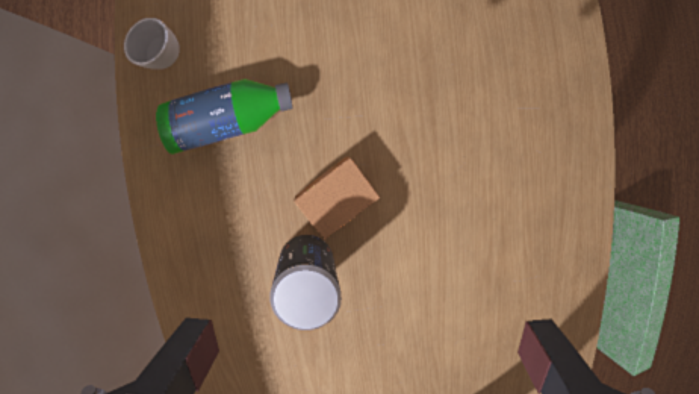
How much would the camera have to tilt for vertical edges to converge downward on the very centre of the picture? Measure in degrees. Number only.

10

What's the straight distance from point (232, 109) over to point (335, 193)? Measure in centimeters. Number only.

13.8

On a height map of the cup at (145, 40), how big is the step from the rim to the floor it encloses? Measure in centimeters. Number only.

4.9

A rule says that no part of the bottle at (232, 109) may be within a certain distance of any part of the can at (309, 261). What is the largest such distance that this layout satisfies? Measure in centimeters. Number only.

12.9

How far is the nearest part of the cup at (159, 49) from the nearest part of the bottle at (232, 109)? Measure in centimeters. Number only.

4.4

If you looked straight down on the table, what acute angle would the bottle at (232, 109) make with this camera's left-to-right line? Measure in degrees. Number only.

12

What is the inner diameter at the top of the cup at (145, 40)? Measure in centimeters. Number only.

4.9

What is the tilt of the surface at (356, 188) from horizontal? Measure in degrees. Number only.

0

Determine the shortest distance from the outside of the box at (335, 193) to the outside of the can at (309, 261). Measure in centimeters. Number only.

0.9

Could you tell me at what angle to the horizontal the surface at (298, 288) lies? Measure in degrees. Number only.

0

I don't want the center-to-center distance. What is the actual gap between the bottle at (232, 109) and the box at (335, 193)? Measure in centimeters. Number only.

7.9

